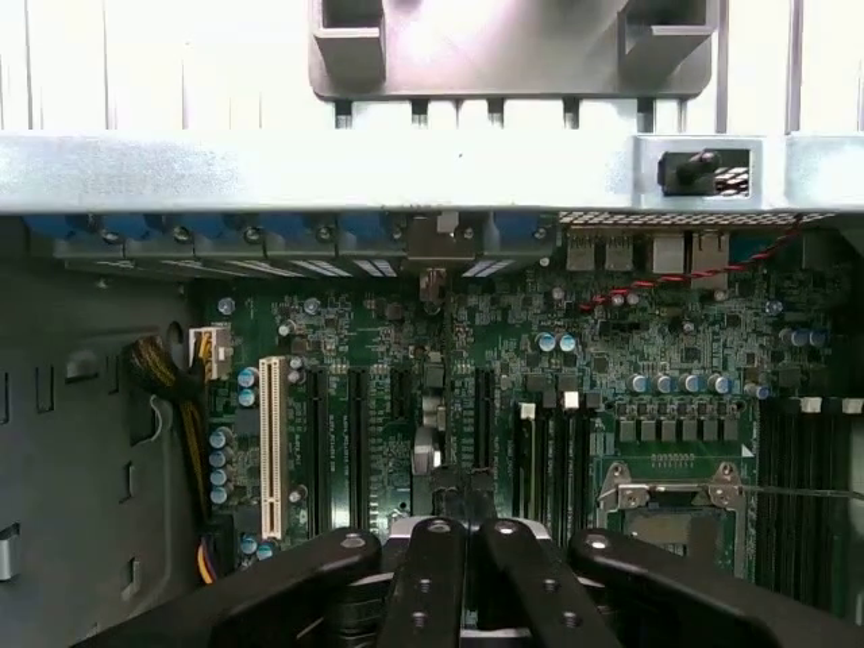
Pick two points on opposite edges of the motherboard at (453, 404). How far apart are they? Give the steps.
Physical span ≈ 27.5 cm
Endpoints: (209, 399), (761, 411)
Span in pixels = √((761 − 209)² + (411 − 399)²) = 552 px
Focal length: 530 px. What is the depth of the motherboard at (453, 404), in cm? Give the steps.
Distance = focal length × physical span / span in pixels = 530 × 27.5 / 552 = 26.4 cm
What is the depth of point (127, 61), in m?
0.269
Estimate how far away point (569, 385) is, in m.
0.259
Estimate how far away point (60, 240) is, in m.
0.148
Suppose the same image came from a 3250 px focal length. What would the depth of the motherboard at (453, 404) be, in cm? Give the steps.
Distance = focal length × physical span / span in pixels = 3250 × 27.5 / 552 = 161.9 cm
